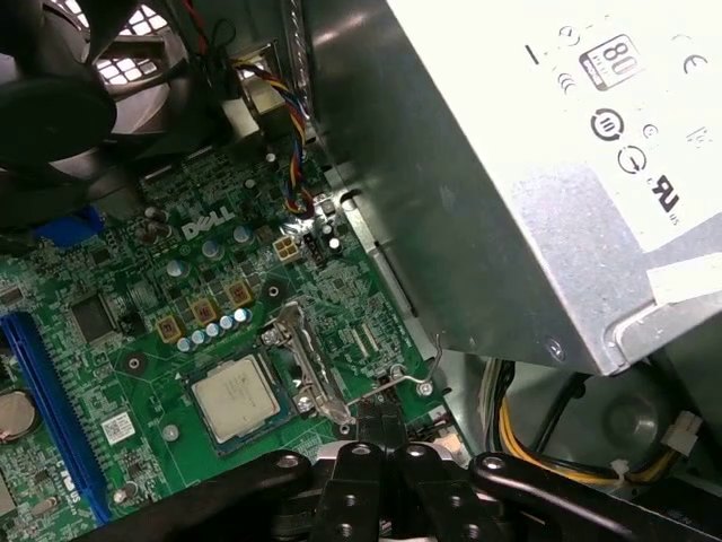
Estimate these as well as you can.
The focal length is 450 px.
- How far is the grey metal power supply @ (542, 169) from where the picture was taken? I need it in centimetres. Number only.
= 8.5
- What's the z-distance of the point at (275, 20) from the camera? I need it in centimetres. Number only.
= 18.1
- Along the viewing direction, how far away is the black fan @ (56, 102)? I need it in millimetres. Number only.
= 122
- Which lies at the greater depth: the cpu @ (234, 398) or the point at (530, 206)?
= cpu @ (234, 398)
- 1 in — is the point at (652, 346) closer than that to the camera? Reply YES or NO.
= NO
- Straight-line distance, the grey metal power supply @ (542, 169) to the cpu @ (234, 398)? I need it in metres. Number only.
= 0.174
